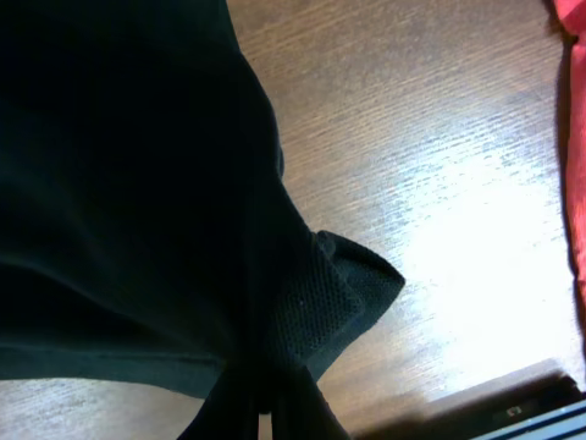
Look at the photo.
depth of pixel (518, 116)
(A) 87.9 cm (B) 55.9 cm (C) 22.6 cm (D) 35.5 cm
C
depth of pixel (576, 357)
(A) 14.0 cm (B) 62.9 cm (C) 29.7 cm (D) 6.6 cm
C
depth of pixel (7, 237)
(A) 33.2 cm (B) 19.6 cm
B
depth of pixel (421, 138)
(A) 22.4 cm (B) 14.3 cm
A
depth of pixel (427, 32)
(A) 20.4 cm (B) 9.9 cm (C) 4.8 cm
A
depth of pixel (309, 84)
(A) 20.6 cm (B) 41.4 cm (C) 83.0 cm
A
